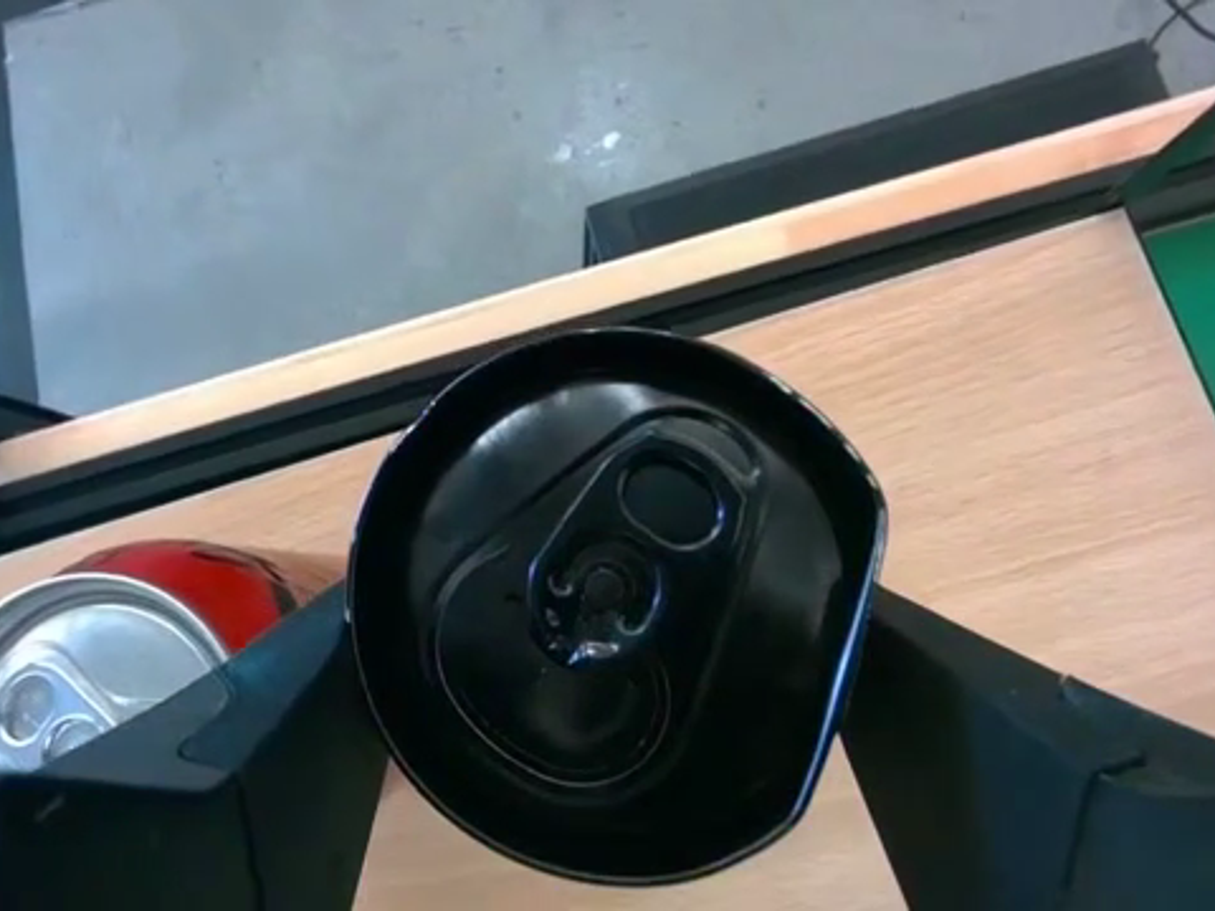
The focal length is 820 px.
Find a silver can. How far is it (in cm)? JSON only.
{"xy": [92, 644], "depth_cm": 12.3}
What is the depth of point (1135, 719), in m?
0.067
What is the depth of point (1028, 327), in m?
0.226
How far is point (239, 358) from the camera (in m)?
1.198
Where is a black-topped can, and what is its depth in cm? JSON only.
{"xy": [616, 555], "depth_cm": 8.9}
